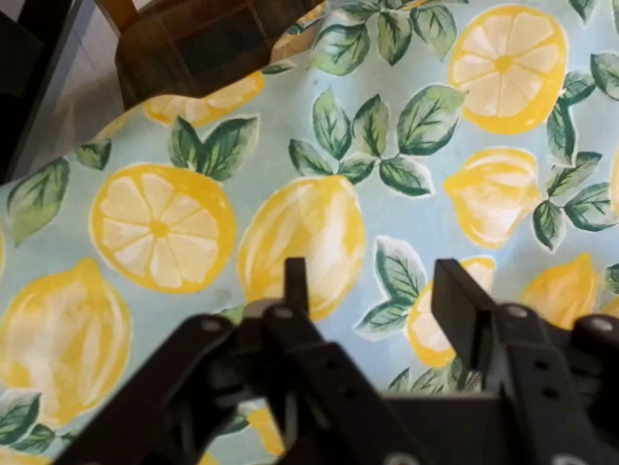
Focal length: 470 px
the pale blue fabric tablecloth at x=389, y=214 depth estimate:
311 mm
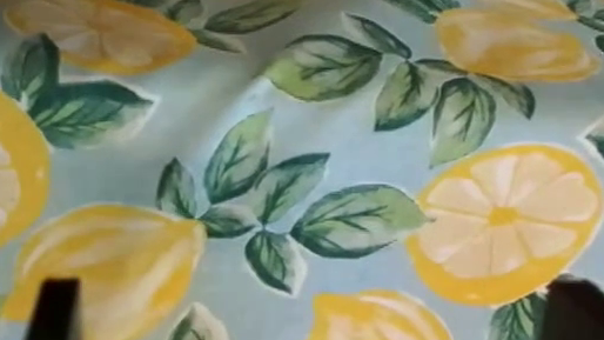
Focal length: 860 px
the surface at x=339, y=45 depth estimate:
361 mm
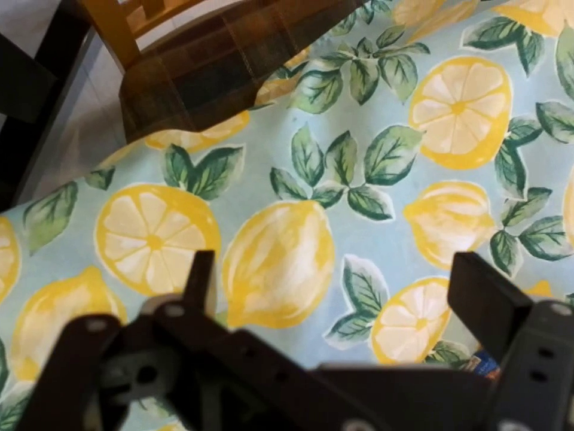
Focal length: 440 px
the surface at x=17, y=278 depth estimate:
268 mm
